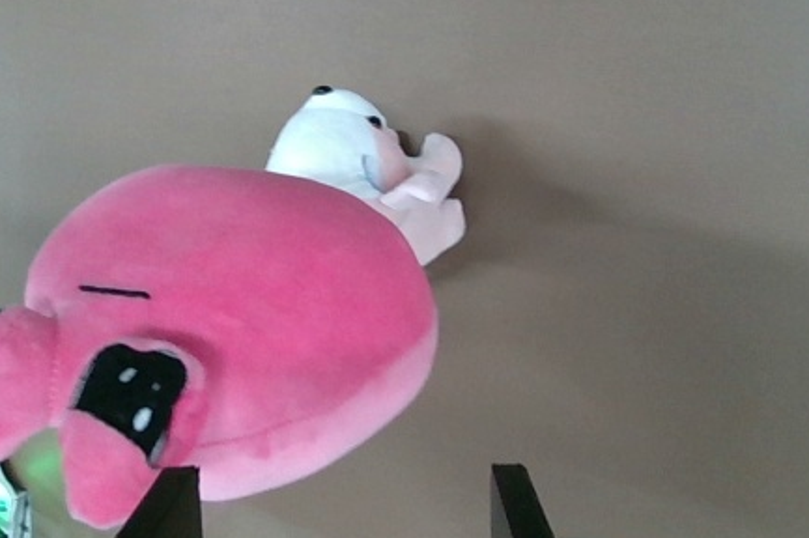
Could you tell me the side and height adjustment to line the gripper up with the pink toy at (255, 314)?
=> Left: 1.5 inches; up: 0.7 inches.
